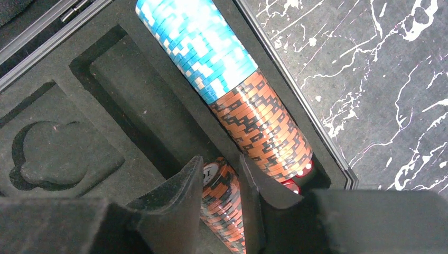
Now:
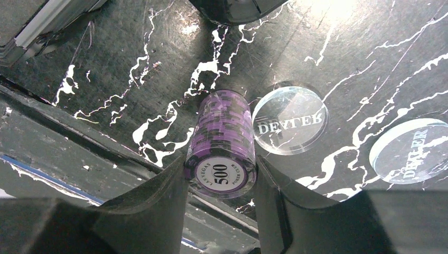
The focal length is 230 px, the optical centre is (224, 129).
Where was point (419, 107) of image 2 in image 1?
out of view
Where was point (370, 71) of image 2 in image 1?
out of view
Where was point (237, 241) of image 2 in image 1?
out of view
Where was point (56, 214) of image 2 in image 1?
on the gripper
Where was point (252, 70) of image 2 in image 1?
out of view
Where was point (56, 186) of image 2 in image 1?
out of view
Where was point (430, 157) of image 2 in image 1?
out of view
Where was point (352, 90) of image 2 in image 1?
out of view
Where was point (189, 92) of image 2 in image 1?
out of view
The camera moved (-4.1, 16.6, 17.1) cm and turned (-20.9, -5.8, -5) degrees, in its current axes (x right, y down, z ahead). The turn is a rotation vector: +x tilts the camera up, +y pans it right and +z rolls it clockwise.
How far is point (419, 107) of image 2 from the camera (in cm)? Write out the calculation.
Same point in image 1: out of view, so can't triangulate
Depth by eye ≈ 16.9 cm
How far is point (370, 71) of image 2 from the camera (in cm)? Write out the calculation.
Same point in image 1: out of view, so can't triangulate
Depth by eye ≈ 15.5 cm
